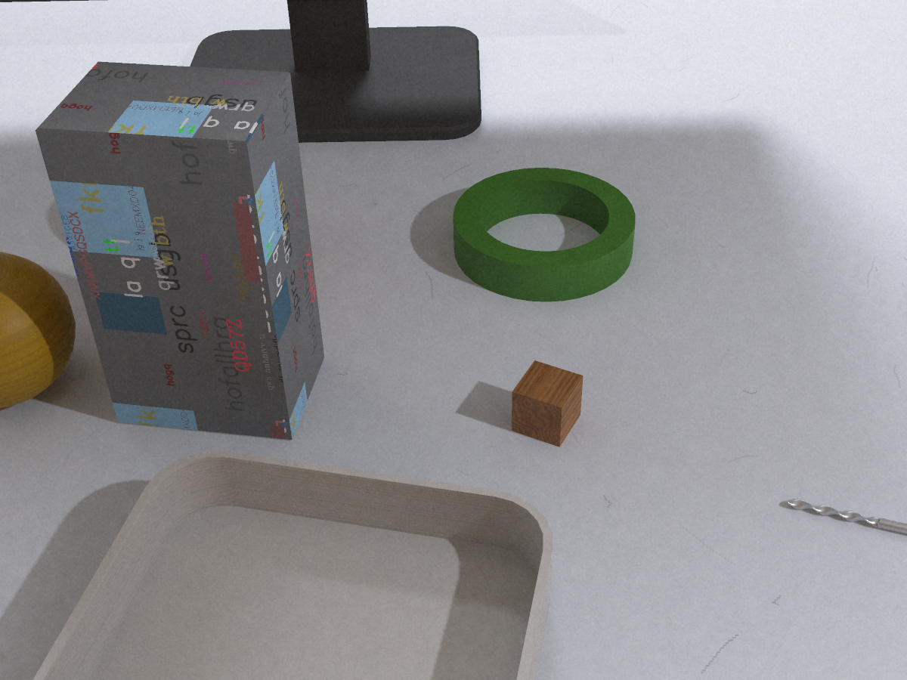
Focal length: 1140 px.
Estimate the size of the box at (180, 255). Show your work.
True span: about 17.5 cm
Endpoints: (158, 65), (202, 430)
Span in pixels = sqrt((202 - 158)^2 + (430 - 65)^2) = 368 px
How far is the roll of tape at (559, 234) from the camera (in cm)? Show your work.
True span: about 10.2 cm
Endpoints: (453, 234), (633, 234)
Span in pixels = 633 - 453 = 180 px
Depth = focal length * true span / span in pixels = 1140 * 10.2 / 180 = 64.6 cm
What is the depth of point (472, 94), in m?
0.81
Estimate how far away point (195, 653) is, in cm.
45.7
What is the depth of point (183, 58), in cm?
89.2
